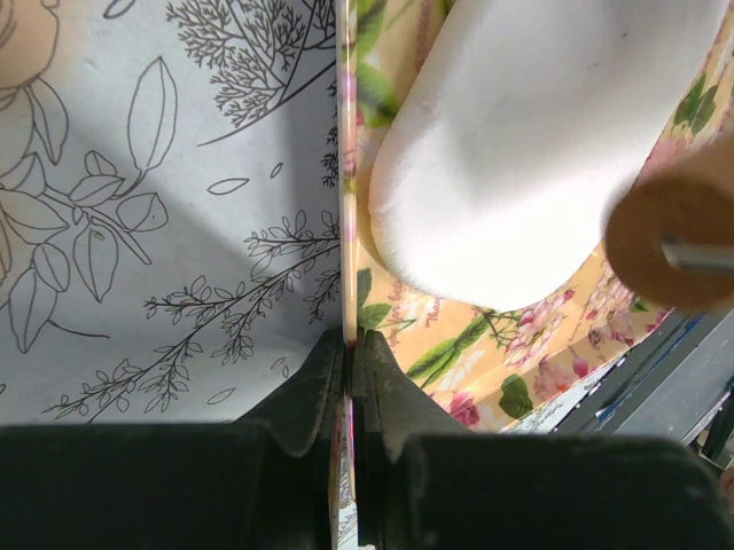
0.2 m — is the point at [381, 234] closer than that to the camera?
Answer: yes
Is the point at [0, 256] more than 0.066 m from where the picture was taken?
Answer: yes
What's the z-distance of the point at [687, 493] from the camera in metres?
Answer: around 0.031 m
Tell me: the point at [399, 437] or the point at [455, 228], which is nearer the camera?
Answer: the point at [399, 437]
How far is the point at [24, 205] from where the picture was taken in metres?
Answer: around 0.084 m
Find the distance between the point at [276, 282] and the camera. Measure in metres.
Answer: around 0.126 m
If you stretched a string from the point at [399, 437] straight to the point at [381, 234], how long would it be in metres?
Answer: around 0.065 m
